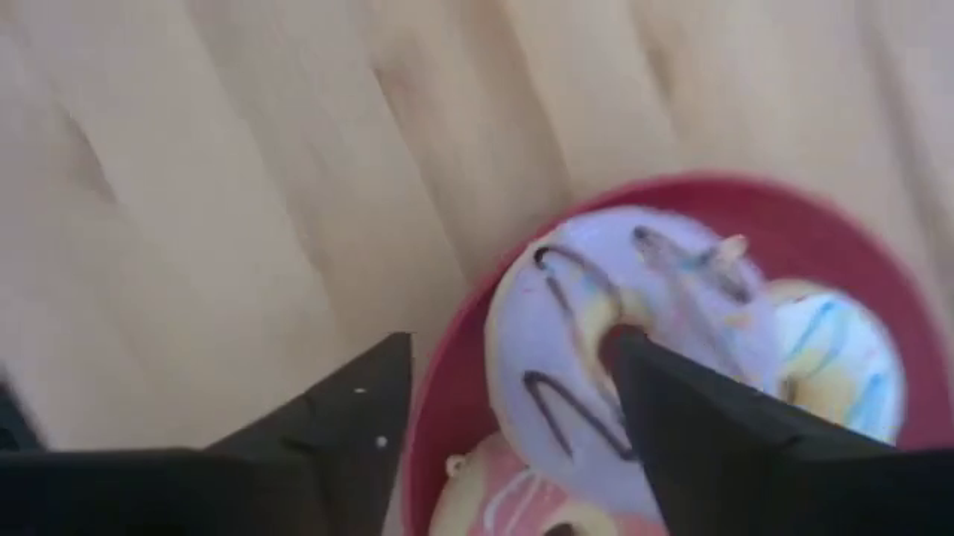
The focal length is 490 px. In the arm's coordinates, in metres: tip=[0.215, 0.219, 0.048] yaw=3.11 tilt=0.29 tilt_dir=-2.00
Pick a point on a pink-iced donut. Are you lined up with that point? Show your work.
Pink-iced donut: at (631, 265)
Where the gripper would land: (486, 308)
Gap right in the image ≈ 0.026 m
Gap up in the image ≈ 0.020 m
Image right, in the arm's axes = (cos(yaw), sin(yaw)) = (cos(3.11), sin(3.11)) = (-1.000, 0.032)
Image up, in the arm's axes = (-sin(yaw), cos(yaw)) = (-0.032, -1.000)
Move = gap right × image right + gap up × image up = 0.026 × (-1.000, 0.032) + 0.020 × (-0.032, -1.000) = (-0.027, -0.019) m
New position = tip + move = (0.215, 0.219) + (-0.027, -0.019) = (0.188, 0.200) m
Length of the move = √((-0.027)² + (-0.019)²) = 0.033 m
Lined up (within 0.02 m)? 0.033 ≥ 0.02, so no
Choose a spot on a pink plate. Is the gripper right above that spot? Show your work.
Pink plate: at (810, 244)
Where the gripper would land: (486, 308)
Gap right in the image ≈ 0.101 m
Gap up in the image ≈ 0.023 m
Image right, in the arm's axes = (cos(yaw), sin(yaw)) = (cos(3.11), sin(3.11)) = (-1.000, 0.032)
Image up, in the arm's axes = (-sin(yaw), cos(yaw)) = (-0.032, -1.000)
Move = gap right × image right + gap up × image up = 0.101 × (-1.000, 0.032) + 0.023 × (-0.032, -1.000) = (-0.102, -0.020) m
New position = tip + move = (0.215, 0.219) + (-0.102, -0.020) = (0.113, 0.199) m
Length of the move = √((-0.102)² + (-0.020)²) = 0.104 m
Lined up (within 0.02 m)? 0.104 ≥ 0.02, so no
